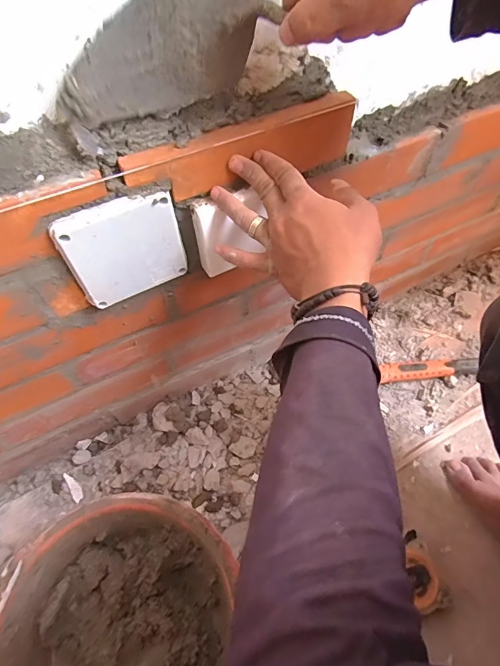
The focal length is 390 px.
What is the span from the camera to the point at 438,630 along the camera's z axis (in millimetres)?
459

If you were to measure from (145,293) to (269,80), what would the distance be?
0.241 m

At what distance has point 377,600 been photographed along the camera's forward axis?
0.565 ft

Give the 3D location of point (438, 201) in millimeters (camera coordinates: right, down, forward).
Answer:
(274, -191, 569)

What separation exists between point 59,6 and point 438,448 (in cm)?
66.0

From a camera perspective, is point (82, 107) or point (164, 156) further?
point (164, 156)

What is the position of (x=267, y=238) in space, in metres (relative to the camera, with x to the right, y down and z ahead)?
(0.015, -0.080, 0.333)

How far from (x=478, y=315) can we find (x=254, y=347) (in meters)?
0.417

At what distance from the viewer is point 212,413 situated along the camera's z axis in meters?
0.614

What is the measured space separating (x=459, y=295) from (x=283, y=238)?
55.9 centimetres

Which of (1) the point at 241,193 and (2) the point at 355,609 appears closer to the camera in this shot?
(2) the point at 355,609

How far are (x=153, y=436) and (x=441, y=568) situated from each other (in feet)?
1.414

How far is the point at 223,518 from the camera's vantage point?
0.539m

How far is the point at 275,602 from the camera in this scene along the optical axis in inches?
6.94

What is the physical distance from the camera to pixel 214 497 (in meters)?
0.555

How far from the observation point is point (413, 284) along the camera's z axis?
2.626 ft

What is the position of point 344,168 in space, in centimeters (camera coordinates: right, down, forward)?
(10.5, -18.2, 43.2)

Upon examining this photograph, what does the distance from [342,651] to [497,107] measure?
1.916 ft

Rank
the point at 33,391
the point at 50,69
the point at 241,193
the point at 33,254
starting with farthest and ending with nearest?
the point at 33,391
the point at 241,193
the point at 33,254
the point at 50,69

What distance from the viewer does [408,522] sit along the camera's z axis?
1.734ft

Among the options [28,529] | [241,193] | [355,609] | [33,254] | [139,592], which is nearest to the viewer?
[355,609]

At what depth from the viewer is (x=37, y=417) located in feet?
1.670

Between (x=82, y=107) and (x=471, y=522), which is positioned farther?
(x=471, y=522)
